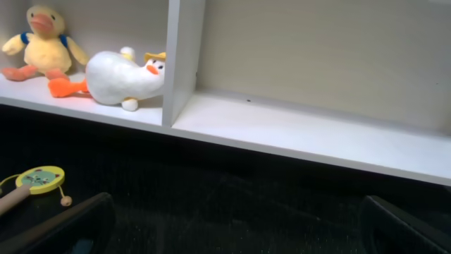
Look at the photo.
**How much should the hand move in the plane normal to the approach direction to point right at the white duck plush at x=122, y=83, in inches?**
left by 5.6 / down by 0.8

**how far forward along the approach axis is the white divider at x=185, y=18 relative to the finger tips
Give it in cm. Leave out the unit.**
24.1

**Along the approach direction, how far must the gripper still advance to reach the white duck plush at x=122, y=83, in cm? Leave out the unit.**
23.0

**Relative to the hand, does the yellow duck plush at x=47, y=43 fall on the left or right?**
left

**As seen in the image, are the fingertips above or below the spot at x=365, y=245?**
above

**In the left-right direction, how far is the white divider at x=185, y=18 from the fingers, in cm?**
left by 5.3

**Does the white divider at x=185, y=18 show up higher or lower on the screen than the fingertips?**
higher

